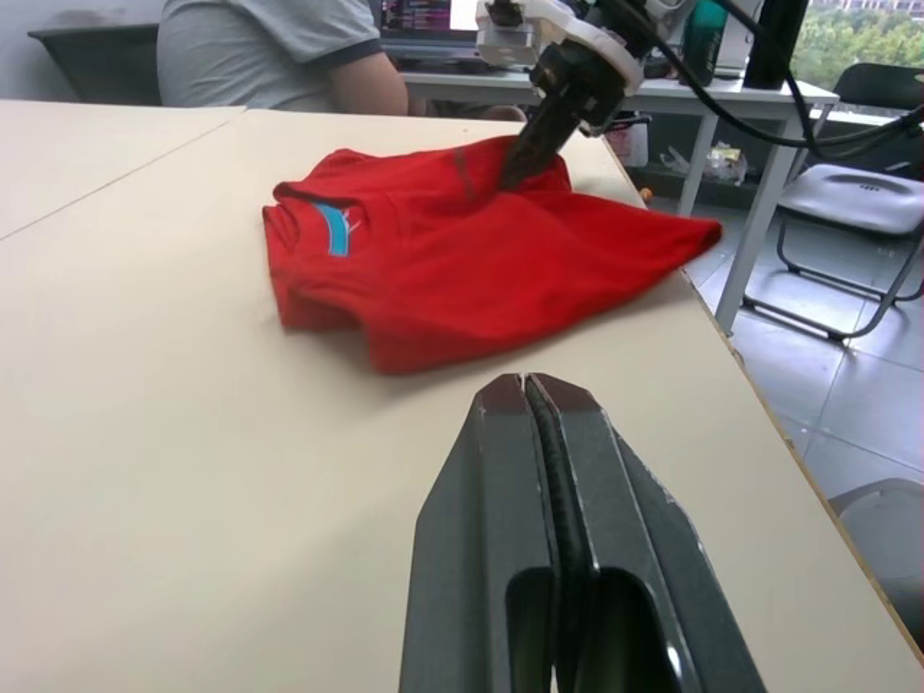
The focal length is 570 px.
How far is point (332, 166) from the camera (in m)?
0.41
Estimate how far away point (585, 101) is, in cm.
36.2
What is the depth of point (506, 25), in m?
0.38
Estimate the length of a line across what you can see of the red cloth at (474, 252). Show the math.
True size ≈ 24.2 cm
Edge pixels: (270, 269), (719, 233)
Size in the image = √((719 - 270)² + (269 - 233)²) = 450 px
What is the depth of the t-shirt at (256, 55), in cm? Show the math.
True size ≈ 33.4 cm
Edge pixels: (158, 55), (367, 55)
Size in the image = 367 - 158 = 209 px
Depth = focal length · true size / size in the image = 570 · 33.4 / 209 = 91.1 cm
